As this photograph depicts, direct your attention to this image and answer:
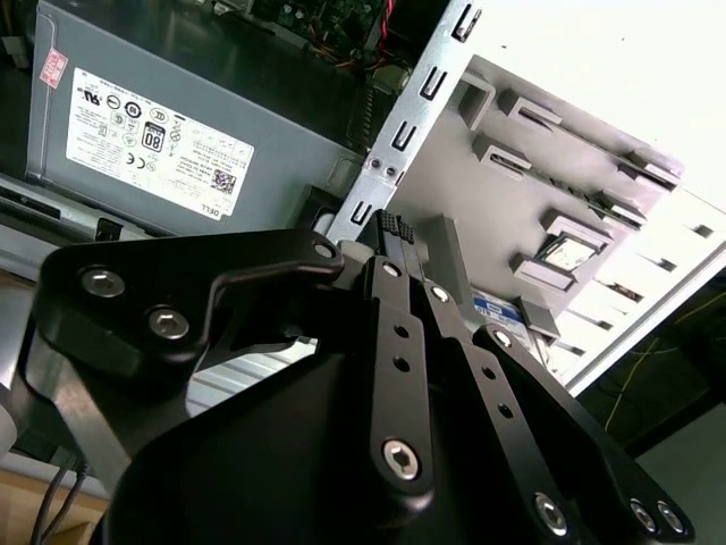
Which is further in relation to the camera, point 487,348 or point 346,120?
point 346,120

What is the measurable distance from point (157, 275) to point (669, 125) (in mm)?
387

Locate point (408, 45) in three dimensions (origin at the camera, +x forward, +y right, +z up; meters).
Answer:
(0.171, 0.018, 0.086)

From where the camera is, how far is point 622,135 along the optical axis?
334mm

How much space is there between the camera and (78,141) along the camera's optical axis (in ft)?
0.647

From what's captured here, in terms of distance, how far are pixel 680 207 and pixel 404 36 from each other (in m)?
0.324

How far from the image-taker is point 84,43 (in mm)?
176

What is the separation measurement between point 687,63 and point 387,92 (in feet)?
0.695

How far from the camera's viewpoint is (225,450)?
62 mm

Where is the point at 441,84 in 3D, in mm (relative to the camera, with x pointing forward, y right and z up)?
(164, 29, 68)

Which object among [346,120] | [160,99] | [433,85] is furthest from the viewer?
[346,120]

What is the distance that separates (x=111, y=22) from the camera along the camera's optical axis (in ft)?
0.601

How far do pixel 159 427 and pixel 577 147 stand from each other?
0.355 meters

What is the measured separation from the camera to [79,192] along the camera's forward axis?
0.210 m

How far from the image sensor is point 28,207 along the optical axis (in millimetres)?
207

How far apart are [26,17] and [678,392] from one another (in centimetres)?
191.4

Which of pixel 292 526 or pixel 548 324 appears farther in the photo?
pixel 548 324

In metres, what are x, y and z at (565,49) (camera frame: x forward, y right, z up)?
(0.310, 0.142, 0.154)

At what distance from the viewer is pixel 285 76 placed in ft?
0.776

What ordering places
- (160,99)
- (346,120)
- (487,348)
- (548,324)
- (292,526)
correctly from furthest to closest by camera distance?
(548,324), (346,120), (160,99), (487,348), (292,526)

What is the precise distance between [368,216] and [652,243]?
32.0 cm

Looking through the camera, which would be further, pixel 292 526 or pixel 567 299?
pixel 567 299

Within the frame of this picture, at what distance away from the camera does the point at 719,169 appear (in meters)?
0.352
